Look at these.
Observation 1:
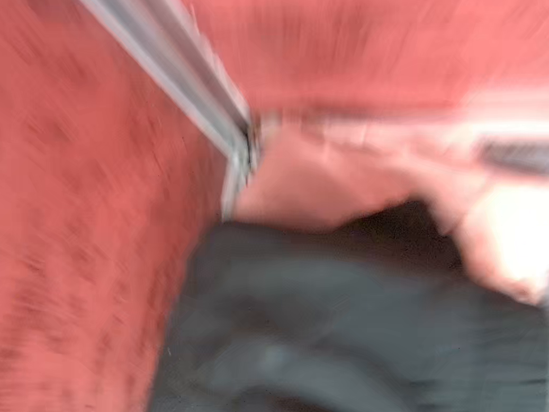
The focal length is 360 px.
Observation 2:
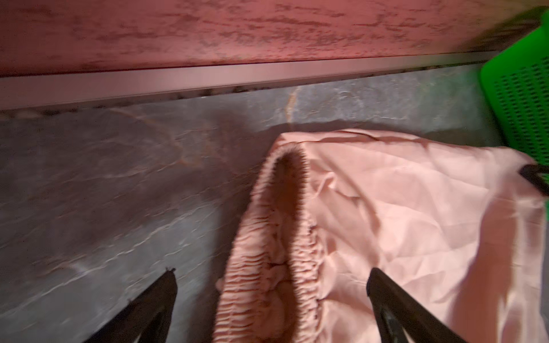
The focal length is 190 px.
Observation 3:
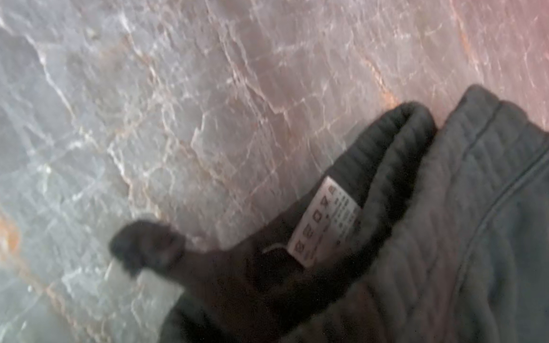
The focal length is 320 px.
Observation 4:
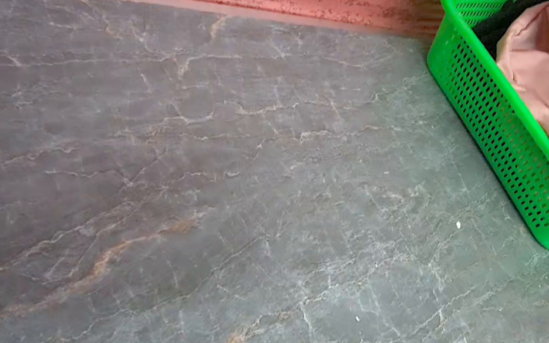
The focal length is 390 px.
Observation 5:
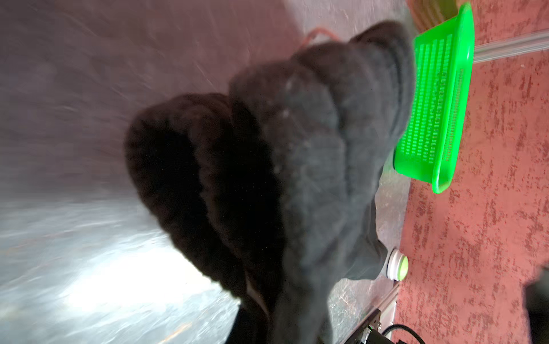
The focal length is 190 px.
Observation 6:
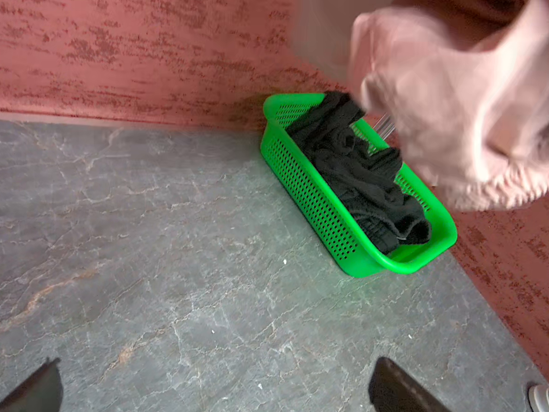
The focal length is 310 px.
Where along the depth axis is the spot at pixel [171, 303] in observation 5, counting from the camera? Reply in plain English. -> The spot at pixel [171, 303] in observation 5 has a depth from the camera of 16.3 centimetres.
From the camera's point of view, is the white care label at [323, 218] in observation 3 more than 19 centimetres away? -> no
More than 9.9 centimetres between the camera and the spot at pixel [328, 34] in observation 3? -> yes
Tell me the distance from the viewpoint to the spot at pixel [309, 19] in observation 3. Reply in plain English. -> From where the picture was taken, the spot at pixel [309, 19] in observation 3 is about 15.1 centimetres away.
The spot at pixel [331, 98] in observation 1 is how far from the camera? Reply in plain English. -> The estimated depth of the spot at pixel [331, 98] in observation 1 from the camera is 36.2 centimetres.
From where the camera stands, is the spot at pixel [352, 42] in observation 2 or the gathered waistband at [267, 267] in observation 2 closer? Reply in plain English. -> Measured from the camera, the closer of the spot at pixel [352, 42] in observation 2 and the gathered waistband at [267, 267] in observation 2 is the gathered waistband at [267, 267] in observation 2.
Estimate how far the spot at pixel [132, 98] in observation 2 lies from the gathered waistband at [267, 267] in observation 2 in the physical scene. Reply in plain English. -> The distance of the gathered waistband at [267, 267] in observation 2 from the spot at pixel [132, 98] in observation 2 is about 15.7 centimetres.
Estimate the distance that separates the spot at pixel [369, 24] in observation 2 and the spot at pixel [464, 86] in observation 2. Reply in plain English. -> The distance of the spot at pixel [369, 24] in observation 2 from the spot at pixel [464, 86] in observation 2 is about 28.8 centimetres.
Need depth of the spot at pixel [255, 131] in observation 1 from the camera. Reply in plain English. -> In camera coordinates, the spot at pixel [255, 131] in observation 1 has a depth of 42.4 centimetres.
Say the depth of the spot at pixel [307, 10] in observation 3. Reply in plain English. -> From the look of it, the spot at pixel [307, 10] in observation 3 is 15.2 centimetres from the camera.
